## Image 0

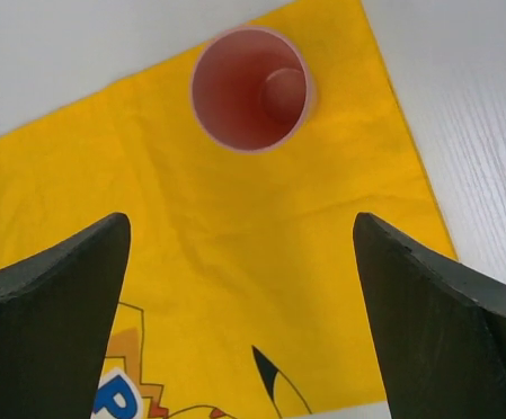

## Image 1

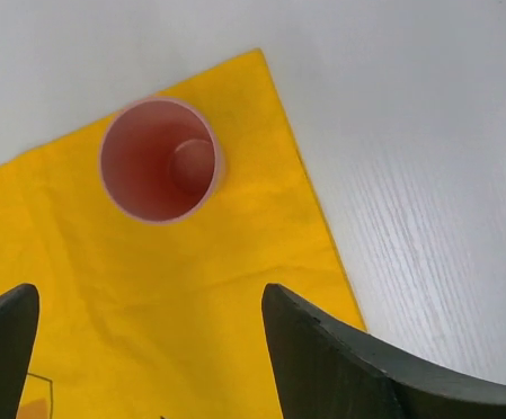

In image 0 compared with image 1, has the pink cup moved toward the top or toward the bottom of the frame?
Toward the top.
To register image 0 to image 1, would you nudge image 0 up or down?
Down.
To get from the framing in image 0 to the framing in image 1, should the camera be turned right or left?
Right.
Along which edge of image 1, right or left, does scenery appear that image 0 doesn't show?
Right.
